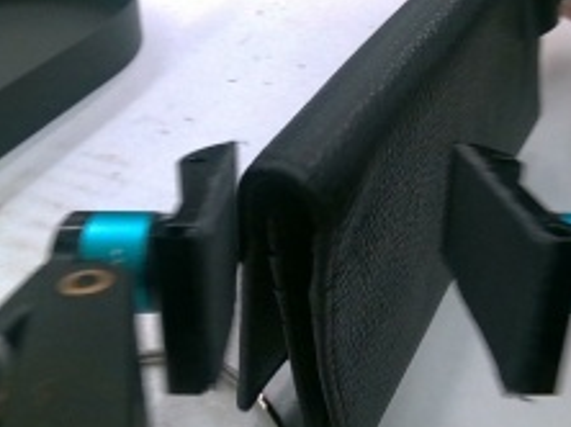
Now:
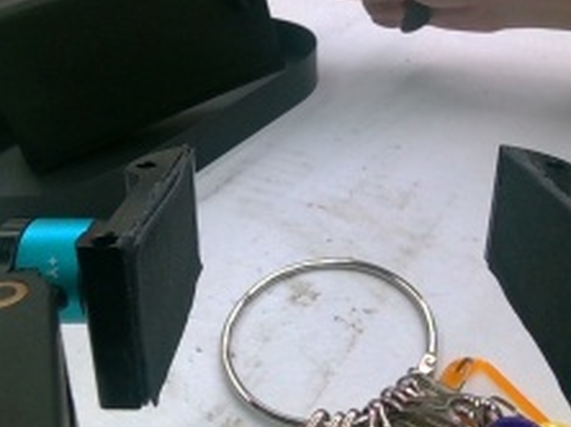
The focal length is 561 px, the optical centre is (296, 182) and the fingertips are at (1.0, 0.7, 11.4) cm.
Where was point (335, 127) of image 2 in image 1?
[161, 113]
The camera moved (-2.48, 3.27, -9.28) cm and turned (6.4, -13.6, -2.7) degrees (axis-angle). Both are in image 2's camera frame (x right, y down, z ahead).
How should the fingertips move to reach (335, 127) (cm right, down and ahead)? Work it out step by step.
Same point in image 1: (161, 113)
Lens distortion: small
With the camera's turn undone = (161, 113) rotated by (-6.4, 13.6, 2.7) degrees = (299, 174)
Disparity in y = 174 - 127 = 47 px
Pixels from centre = 174 - 182 = -8 px
Depth = (focal length * move down - pixels from centre * move ahead) / disparity = (561 * 3.27 - (-8) * (-9.28)) / 47 = (1834.47 - 74.24) / 47 = 1760.23 / 47 = 37.5 cm
Right of the camera = (x - centre x) * depth / focal length = (335 - 296) * 37.5 / 561 = 2.6 cm
Down from the camera = (y - centre y) * depth / focal length = (127 - 182) * 37.5 / 561 = -3.7 cm
From the fingertips = (right, down, depth) - fingertips = (2.6, -3.7, 37.5) - (1.0, 0.7, 11.4) = (1.6, -4.4, 26.1) cm
Is that point where the fingertips would close? no
